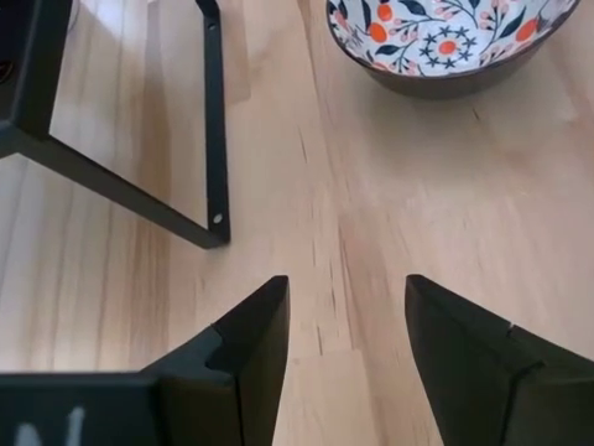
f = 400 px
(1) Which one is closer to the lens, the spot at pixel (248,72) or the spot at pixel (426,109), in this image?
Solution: spot at pixel (426,109)
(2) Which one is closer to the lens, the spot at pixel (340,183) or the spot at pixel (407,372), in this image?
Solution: spot at pixel (407,372)
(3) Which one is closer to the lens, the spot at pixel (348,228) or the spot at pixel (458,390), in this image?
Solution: spot at pixel (458,390)
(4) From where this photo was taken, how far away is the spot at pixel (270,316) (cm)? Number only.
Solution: 7.9
